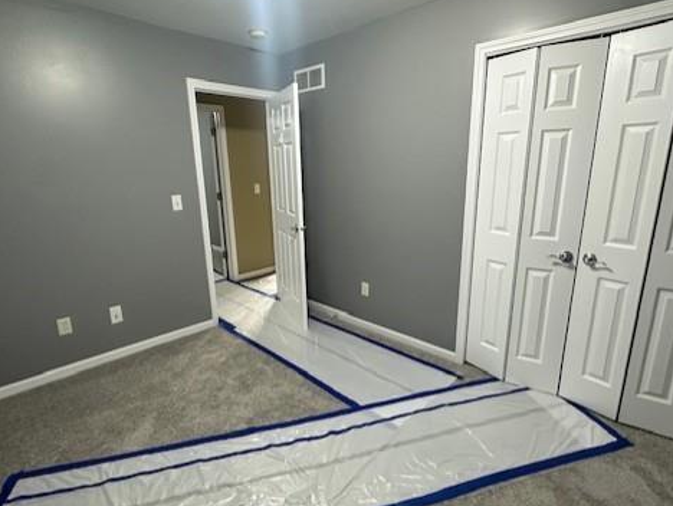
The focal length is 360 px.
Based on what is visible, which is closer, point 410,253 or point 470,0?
point 470,0

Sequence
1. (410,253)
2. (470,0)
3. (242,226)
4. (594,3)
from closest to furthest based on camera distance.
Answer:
(594,3) → (470,0) → (410,253) → (242,226)

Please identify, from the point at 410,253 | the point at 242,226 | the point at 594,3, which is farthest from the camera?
the point at 242,226

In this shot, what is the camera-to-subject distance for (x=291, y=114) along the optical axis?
9.57 feet

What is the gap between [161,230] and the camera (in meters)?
2.94

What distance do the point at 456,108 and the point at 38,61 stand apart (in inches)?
103

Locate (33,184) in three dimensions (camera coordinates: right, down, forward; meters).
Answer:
(-1.92, -0.43, 2.35)

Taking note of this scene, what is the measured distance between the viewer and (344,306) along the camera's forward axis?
3400mm

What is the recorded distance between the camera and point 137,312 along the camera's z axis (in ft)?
9.46

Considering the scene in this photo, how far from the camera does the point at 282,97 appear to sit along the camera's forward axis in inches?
121

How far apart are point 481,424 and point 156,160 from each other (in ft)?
9.41

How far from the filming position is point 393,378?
97.0 inches

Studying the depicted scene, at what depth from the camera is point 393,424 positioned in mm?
1998

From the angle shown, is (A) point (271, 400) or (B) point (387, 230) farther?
(B) point (387, 230)

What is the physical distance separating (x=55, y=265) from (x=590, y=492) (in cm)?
328

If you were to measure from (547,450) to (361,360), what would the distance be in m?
1.28

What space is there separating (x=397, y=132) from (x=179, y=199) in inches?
71.3

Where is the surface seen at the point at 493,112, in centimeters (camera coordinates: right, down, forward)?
(94, -84, 216)

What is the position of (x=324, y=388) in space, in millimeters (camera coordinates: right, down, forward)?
(-76, 886, 2355)

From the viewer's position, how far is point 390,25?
2.56 m

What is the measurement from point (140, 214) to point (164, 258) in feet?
1.28

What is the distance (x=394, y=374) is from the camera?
8.25 feet
